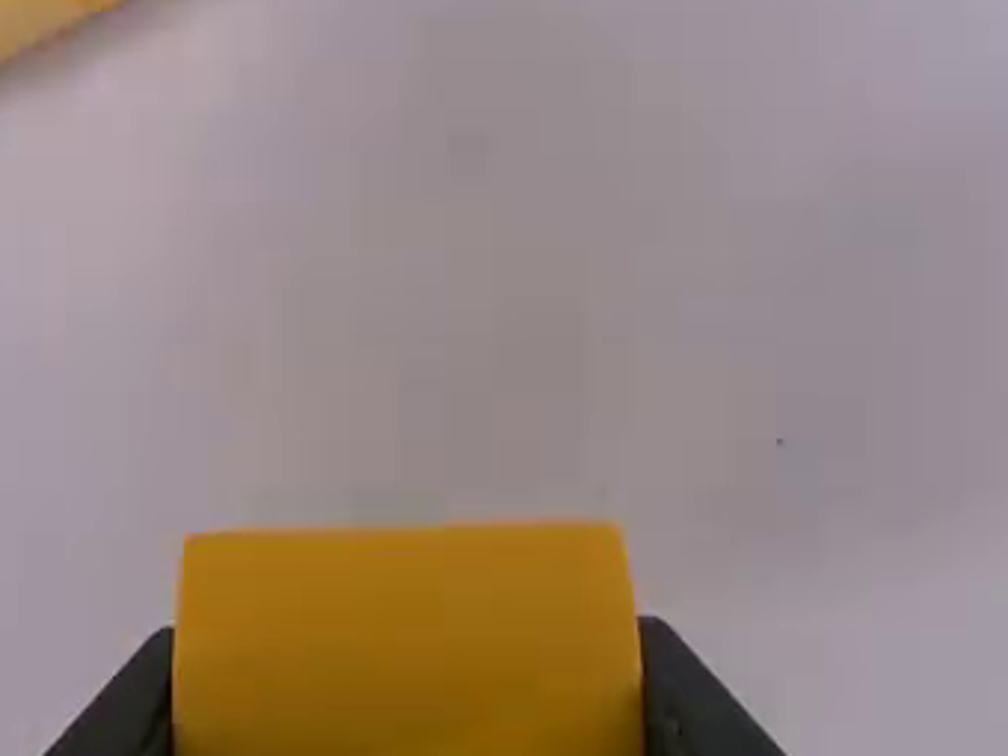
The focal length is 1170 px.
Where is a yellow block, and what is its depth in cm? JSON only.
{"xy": [407, 707], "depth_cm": 7.9}
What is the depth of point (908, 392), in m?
0.167
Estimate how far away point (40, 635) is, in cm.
17.3
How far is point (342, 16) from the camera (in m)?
0.152
